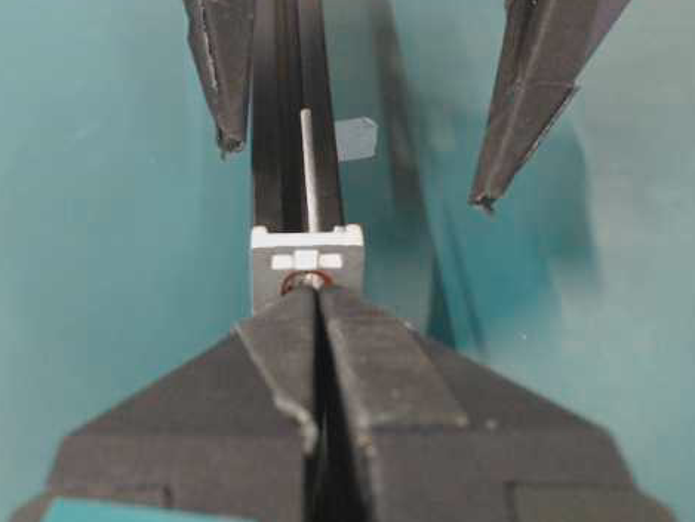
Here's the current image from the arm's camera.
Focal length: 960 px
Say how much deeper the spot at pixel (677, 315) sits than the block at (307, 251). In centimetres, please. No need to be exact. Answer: 7 cm
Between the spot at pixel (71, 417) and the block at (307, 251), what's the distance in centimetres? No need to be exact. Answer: 7 cm
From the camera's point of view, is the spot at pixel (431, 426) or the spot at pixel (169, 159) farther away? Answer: the spot at pixel (169, 159)
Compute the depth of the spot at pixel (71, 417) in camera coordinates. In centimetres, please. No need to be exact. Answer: 21 cm
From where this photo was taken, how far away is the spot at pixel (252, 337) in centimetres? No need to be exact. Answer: 12 cm
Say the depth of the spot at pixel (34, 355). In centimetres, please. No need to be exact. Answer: 22 cm
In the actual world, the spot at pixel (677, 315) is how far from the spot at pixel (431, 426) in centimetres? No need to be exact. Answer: 17 cm
